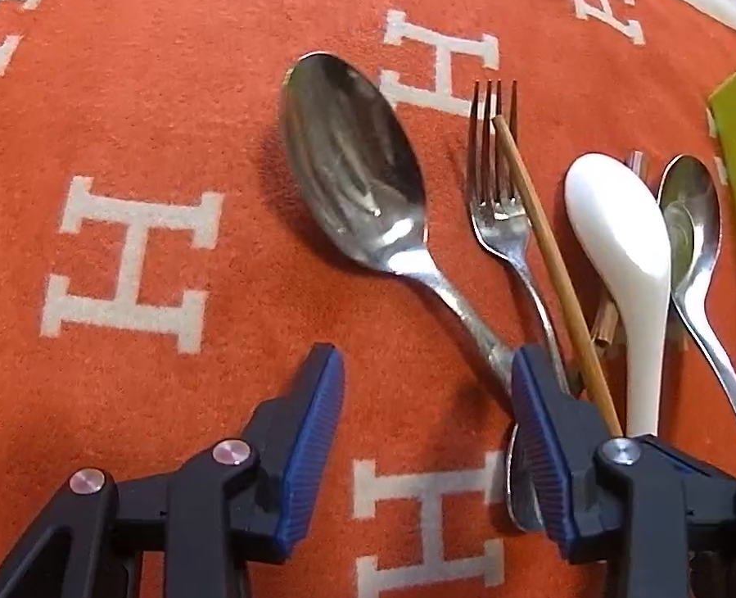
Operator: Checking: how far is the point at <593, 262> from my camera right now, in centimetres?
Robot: 14.9
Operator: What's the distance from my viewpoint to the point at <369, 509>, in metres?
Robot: 0.131
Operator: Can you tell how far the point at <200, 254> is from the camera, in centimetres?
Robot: 13.2
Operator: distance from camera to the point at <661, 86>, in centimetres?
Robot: 19.6
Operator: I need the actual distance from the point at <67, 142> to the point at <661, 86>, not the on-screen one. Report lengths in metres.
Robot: 0.249
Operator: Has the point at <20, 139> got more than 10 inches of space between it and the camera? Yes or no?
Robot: no
